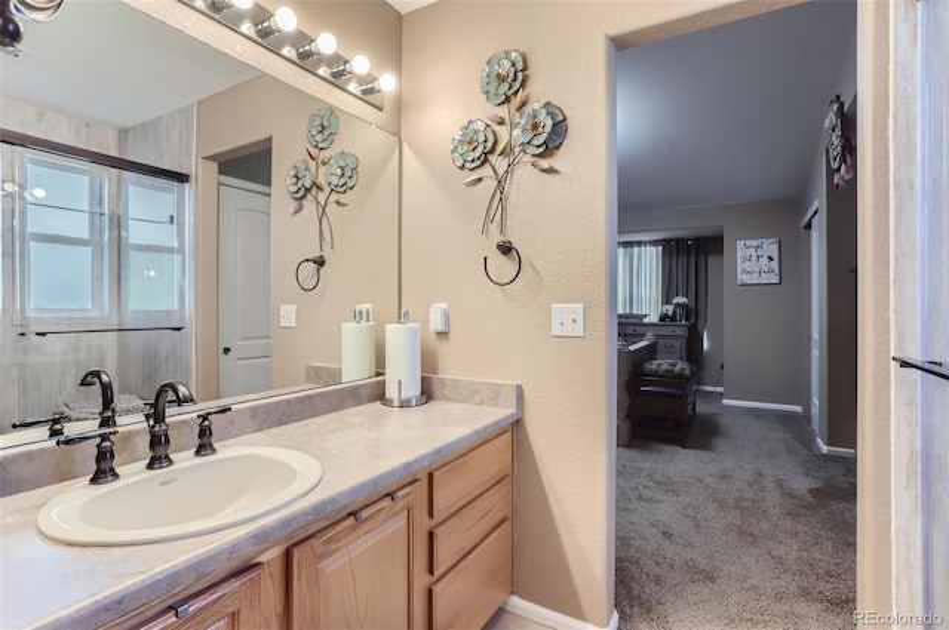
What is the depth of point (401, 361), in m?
1.749
